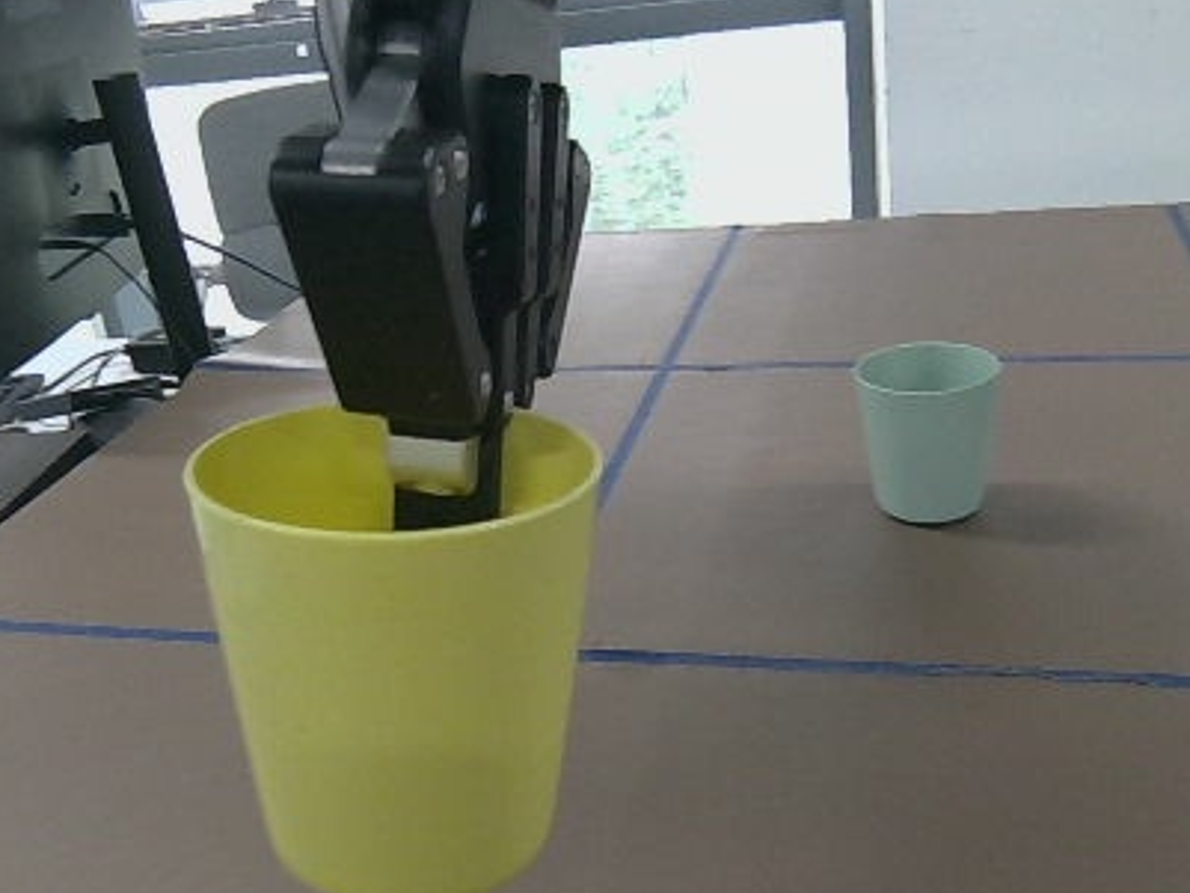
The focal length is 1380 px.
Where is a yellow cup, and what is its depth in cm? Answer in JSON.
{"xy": [402, 663], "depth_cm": 25.0}
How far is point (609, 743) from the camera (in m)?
0.617
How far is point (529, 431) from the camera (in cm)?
28.0
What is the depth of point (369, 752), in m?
0.258
